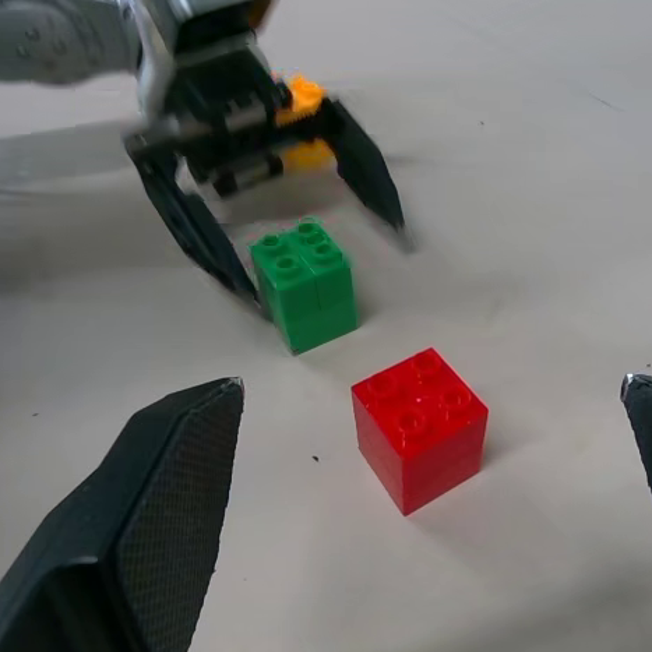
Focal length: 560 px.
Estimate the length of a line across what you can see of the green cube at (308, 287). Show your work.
Actual size ~ 4.6 cm
Endpoints: (283, 233), (331, 338)
Size in pixels = sqrt((331 - 283)**2 + (338 - 233)**2) = 115 px
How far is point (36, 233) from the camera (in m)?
0.291
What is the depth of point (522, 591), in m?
0.154
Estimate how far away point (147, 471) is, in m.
0.064
